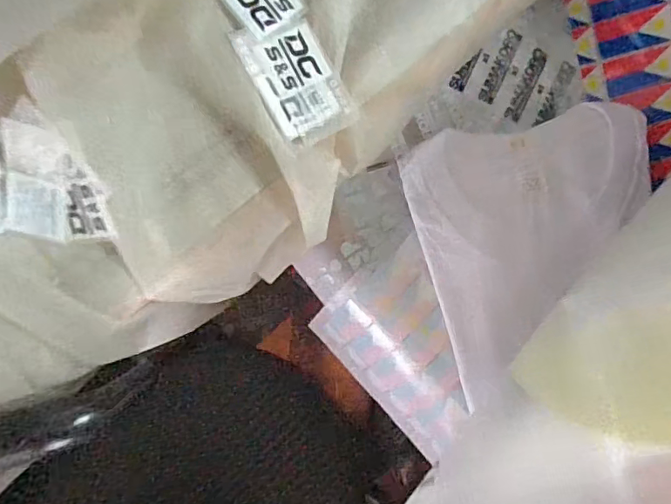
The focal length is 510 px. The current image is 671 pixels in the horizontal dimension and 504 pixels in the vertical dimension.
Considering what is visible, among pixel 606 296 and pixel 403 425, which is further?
pixel 403 425

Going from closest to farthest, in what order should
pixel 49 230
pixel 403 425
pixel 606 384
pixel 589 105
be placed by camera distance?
pixel 606 384
pixel 49 230
pixel 589 105
pixel 403 425

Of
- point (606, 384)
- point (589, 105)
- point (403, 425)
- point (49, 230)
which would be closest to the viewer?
point (606, 384)

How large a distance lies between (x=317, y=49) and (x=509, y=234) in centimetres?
22.1

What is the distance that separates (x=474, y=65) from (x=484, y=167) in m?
0.088

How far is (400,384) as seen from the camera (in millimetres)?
504

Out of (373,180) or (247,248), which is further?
(373,180)

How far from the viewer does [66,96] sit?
0.300m

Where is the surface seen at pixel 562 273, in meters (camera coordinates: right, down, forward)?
(0.196, 0.018, 0.418)

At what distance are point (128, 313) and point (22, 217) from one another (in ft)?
0.277

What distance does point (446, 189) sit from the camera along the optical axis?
1.386 feet

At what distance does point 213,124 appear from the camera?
330 mm

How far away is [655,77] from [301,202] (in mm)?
335

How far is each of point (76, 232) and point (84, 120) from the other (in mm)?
68

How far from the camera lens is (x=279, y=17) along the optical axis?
1.055ft

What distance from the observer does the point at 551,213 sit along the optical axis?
42.0cm

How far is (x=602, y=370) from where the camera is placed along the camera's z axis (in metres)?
0.296

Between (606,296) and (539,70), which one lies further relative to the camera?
(539,70)

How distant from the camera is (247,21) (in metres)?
0.321

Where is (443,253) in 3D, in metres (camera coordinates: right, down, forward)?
(0.094, 0.001, 0.429)

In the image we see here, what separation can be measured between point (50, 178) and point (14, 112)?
3.9 centimetres

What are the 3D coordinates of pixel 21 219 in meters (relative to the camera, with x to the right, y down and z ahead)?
(-0.190, -0.020, 0.334)

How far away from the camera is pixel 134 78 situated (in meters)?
0.316
